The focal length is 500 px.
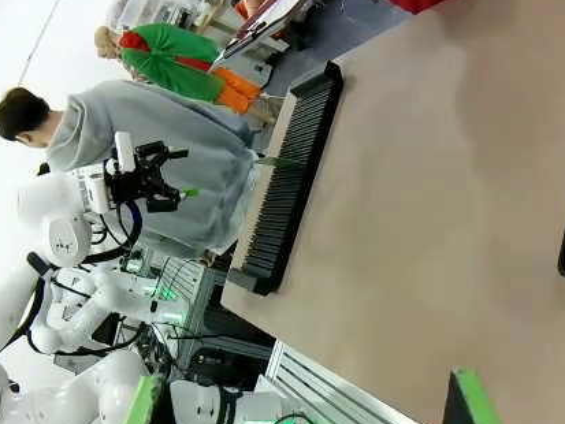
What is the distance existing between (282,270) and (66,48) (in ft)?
16.036

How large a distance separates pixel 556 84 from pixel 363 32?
10.214ft

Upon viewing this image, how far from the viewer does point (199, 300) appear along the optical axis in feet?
6.876

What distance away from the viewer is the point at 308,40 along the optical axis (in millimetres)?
4321

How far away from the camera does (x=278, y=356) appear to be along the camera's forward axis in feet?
3.801

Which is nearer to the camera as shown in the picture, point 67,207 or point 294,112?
point 67,207

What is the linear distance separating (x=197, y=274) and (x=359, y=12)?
2.423 m

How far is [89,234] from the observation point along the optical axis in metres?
0.864

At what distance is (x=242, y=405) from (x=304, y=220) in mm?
425

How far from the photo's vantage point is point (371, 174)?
756 mm

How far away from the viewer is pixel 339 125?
3.016ft

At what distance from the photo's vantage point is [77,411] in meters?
0.934

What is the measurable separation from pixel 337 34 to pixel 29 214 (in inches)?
131.19

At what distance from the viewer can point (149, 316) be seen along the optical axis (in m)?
2.070

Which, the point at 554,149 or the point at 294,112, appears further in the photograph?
the point at 294,112

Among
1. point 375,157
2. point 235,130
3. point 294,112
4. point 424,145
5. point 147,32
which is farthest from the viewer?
point 147,32

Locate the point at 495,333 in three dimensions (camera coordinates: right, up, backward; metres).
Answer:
(0.205, -0.114, -0.432)

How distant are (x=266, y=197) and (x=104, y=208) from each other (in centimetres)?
38.8

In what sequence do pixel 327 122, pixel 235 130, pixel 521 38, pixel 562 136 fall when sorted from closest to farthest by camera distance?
pixel 562 136, pixel 521 38, pixel 327 122, pixel 235 130

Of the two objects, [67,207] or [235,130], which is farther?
[235,130]

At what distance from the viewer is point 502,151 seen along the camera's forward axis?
19.96 inches

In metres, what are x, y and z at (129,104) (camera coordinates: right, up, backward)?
(-0.457, 0.325, -1.404)

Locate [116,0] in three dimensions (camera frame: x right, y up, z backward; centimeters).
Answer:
(-183.6, 236.8, -493.2)
